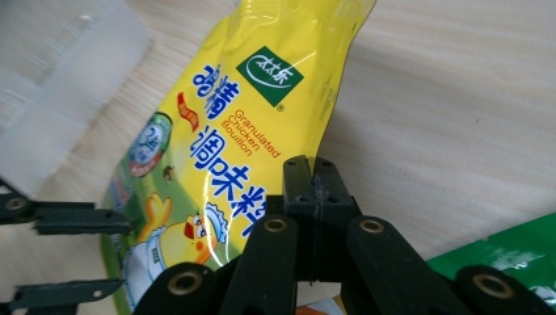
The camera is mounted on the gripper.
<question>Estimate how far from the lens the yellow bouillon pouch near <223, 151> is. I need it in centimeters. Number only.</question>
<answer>11.6</answer>
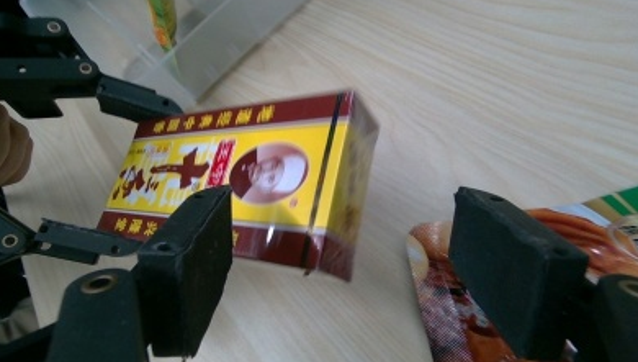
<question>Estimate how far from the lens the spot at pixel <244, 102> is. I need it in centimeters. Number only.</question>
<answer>27.1</answer>
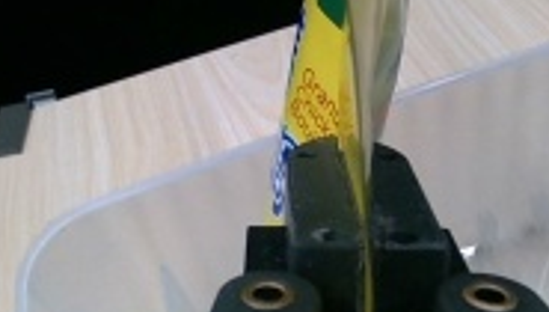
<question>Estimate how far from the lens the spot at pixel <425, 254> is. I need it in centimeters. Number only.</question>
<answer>7.7</answer>
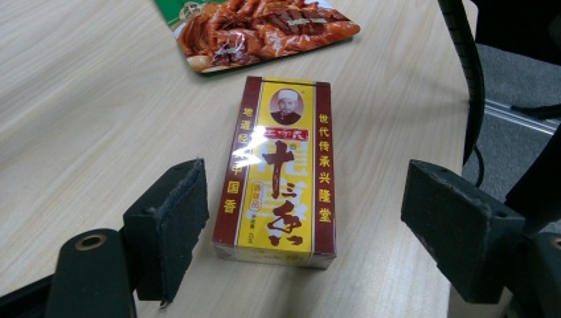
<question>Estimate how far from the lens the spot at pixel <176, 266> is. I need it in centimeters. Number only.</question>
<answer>7.3</answer>
